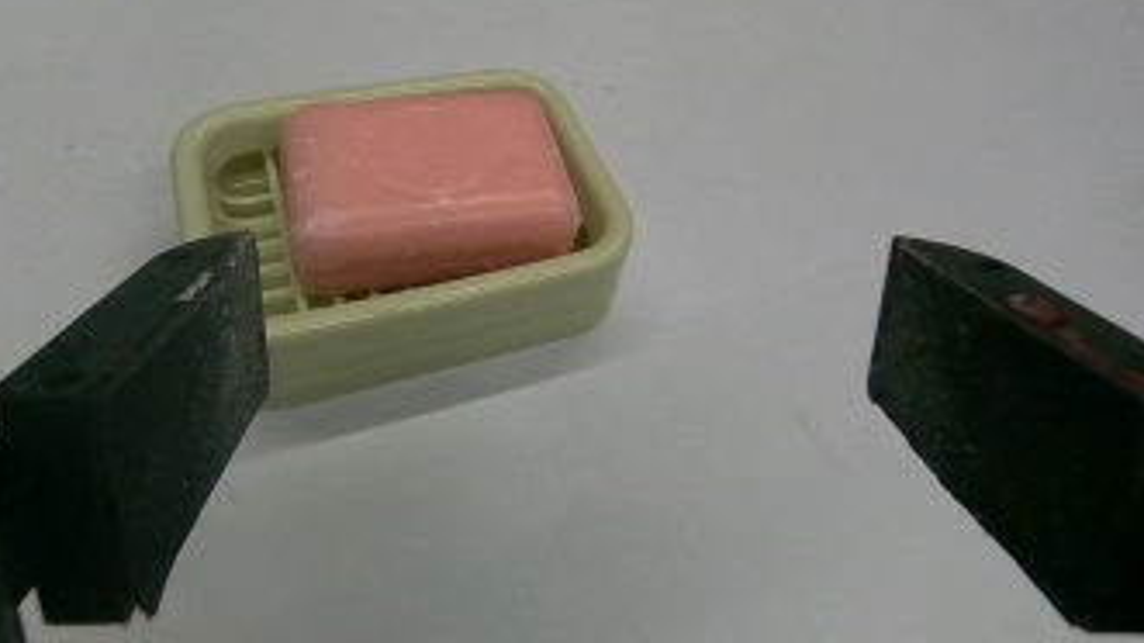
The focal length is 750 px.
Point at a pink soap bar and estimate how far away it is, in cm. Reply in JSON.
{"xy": [430, 191], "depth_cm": 19.6}
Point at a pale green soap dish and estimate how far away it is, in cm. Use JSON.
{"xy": [361, 340], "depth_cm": 19.0}
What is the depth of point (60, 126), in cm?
25.2
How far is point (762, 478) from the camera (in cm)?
20.6
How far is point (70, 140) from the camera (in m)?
0.25
